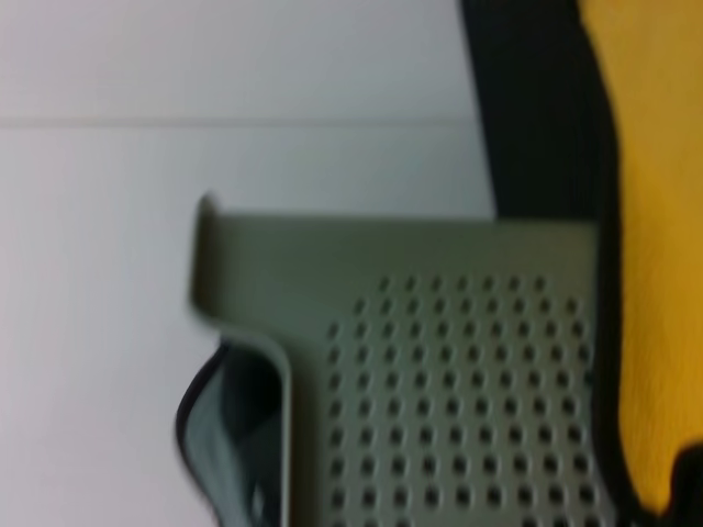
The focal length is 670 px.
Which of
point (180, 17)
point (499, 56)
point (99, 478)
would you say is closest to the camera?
point (99, 478)

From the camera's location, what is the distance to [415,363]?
0.751ft

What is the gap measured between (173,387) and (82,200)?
182 millimetres

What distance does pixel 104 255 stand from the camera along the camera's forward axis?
53.2cm

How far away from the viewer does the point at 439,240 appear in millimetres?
253

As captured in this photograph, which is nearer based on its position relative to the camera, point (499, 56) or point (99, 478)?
point (99, 478)

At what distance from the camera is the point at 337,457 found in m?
0.214

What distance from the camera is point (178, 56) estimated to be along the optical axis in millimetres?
620

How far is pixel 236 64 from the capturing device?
614mm

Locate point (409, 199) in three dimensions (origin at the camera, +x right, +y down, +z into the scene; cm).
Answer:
(5.3, -5.6, 54.9)

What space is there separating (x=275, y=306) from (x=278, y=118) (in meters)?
0.376

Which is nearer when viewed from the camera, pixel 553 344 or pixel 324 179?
pixel 553 344

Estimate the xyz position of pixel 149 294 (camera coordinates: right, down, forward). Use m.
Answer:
(-0.149, 0.022, 0.517)

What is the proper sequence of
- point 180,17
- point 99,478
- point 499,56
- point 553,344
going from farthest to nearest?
point 180,17, point 499,56, point 99,478, point 553,344

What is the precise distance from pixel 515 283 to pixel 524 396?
0.043m

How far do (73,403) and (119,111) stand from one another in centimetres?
26.1

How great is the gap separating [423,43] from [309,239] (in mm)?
420

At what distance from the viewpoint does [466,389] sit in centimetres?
22.3

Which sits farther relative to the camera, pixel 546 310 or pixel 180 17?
pixel 180 17

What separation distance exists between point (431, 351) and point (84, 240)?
0.392 m

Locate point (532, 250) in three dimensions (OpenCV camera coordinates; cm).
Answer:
(7.0, -0.6, 25.0)

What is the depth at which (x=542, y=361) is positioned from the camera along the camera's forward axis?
227 millimetres

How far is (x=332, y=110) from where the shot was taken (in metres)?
0.589
